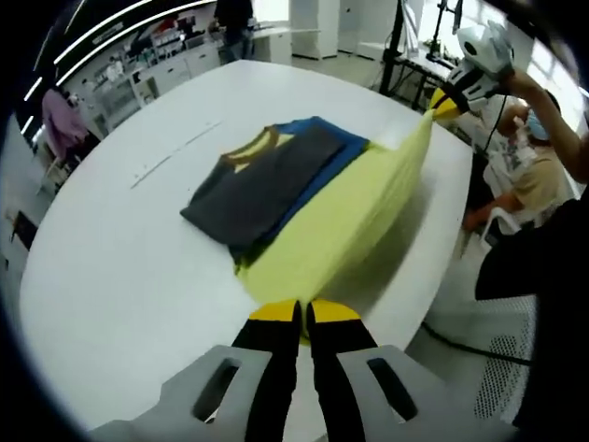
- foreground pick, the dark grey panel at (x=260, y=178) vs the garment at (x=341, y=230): the garment
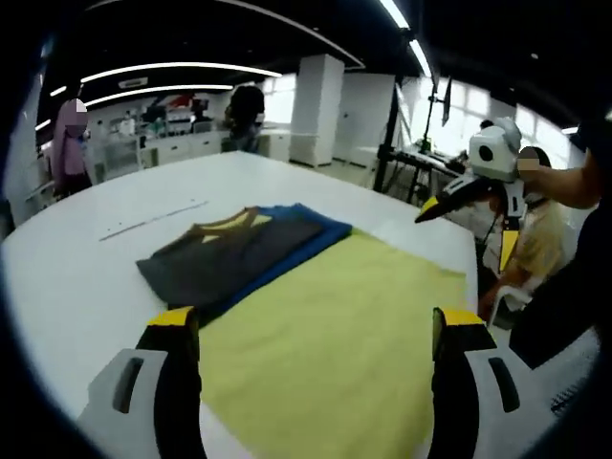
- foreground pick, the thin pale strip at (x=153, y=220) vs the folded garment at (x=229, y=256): the folded garment
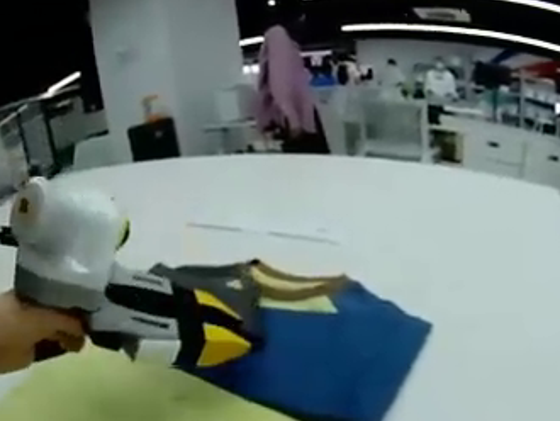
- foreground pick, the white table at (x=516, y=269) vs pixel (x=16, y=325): pixel (x=16, y=325)
